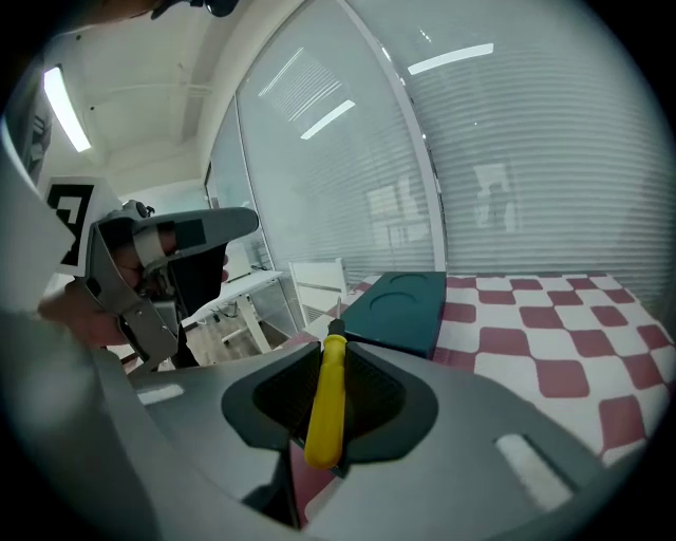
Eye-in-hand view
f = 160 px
(1) Estimate the true distance between the teal container at <396, 309> and the spot at pixel <456, 334>. Report lengths in inches. No need to be exact. Answer in a sentence.
Solution: A straight line from the teal container at <396, 309> to the spot at pixel <456, 334> would be 5 in long.
(2) Does the gap between the lens and the teal container at <396, 309> exceed 20 in? Return a boolean.
Solution: False
(3) Find the depth of the spot at pixel <418, 321>. Report lengths in inches. No need to be exact. Answer in a sentence.
Solution: The spot at pixel <418, 321> is at a depth of 7 in.
